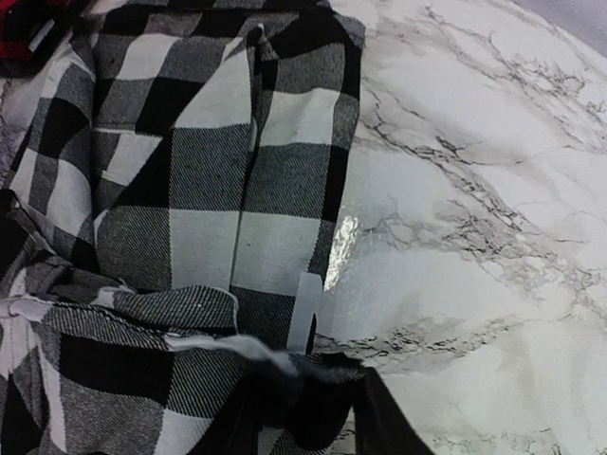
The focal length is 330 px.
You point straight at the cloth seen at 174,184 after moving 6 cm to the left and 4 cm up.
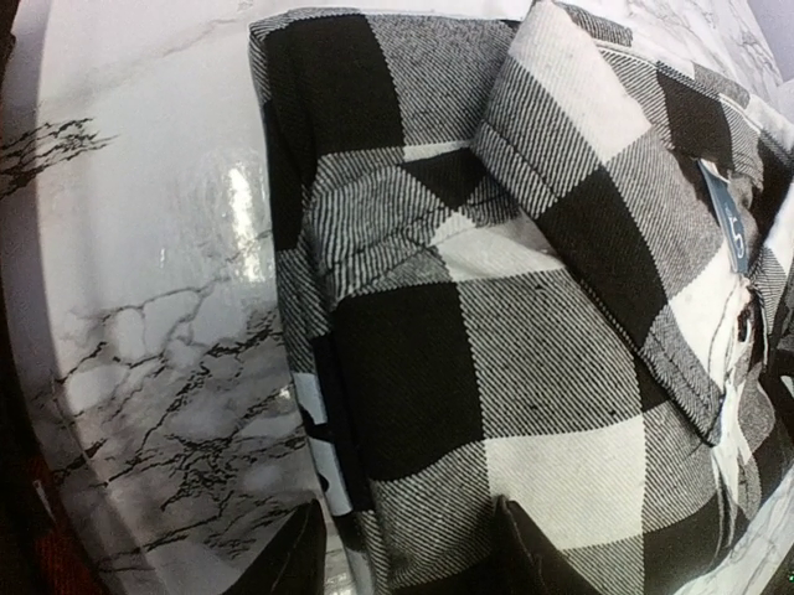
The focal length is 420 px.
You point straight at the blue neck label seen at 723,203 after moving 9 cm to the right and 7 cm up.
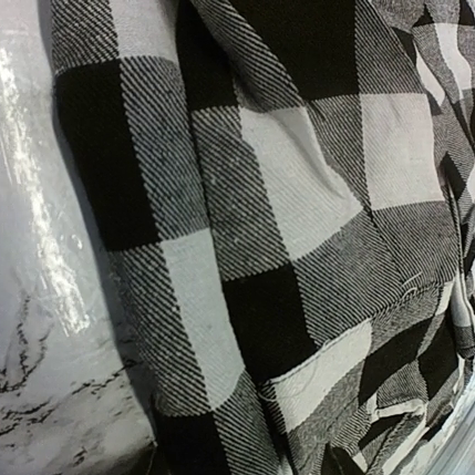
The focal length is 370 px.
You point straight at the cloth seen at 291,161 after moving 1 cm to the right and 8 cm up.
